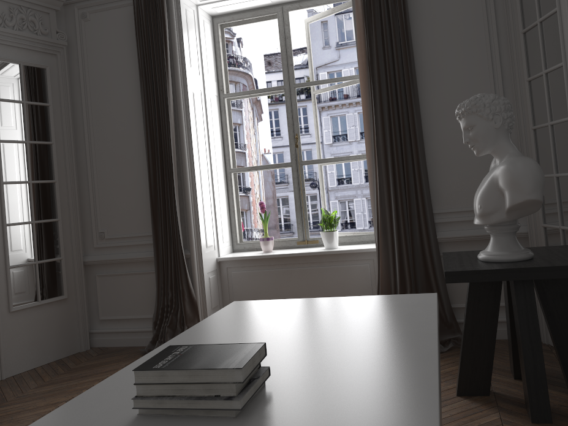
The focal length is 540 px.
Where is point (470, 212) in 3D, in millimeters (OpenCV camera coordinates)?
(1402, -6, 4066)

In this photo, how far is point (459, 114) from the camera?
2.98 m

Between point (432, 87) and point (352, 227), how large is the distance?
3.99 m

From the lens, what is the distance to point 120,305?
4908 mm

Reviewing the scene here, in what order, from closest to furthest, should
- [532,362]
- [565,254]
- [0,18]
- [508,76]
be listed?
1. [532,362]
2. [565,254]
3. [508,76]
4. [0,18]

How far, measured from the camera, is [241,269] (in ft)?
16.3

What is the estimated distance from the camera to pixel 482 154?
115 inches

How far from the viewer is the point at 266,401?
4.15ft

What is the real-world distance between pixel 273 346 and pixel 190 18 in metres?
3.85

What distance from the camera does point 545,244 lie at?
3683mm

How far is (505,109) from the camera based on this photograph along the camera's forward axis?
2875 millimetres

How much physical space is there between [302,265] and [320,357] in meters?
3.26

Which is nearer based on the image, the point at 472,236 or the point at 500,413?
the point at 500,413

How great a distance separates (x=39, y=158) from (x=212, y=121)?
60.4 inches

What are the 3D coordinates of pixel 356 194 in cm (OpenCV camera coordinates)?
(106, -27, 785)

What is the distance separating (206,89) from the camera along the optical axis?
4974mm

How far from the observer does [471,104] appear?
9.52 feet

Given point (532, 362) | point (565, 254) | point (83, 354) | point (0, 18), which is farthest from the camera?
point (83, 354)

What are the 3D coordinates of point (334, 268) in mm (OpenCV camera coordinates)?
(441, 480, 4728)

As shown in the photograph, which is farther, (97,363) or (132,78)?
(132,78)

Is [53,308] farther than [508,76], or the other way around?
[53,308]

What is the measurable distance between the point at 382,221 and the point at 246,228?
418 centimetres

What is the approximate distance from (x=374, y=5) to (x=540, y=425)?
2.99m
